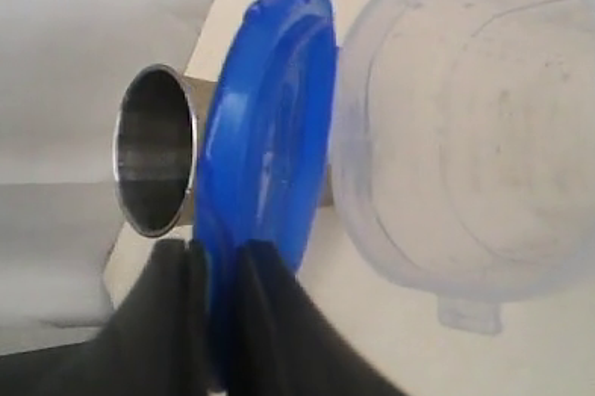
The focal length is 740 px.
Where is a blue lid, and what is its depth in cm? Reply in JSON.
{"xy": [249, 132], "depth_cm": 12.1}
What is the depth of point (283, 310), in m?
0.091
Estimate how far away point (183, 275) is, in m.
0.099
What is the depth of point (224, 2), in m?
0.569
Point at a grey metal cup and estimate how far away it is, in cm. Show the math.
Position in the image: (158, 139)
Opposite edges: (143, 234), (171, 68)
Size in pixels = √((171 − 143)² + (234 − 68)²) = 168 px
Physical size ≈ 8.8 cm
Depth = focal length × physical size / size in pixels = 740 × 8.8 / 168 = 38.8 cm
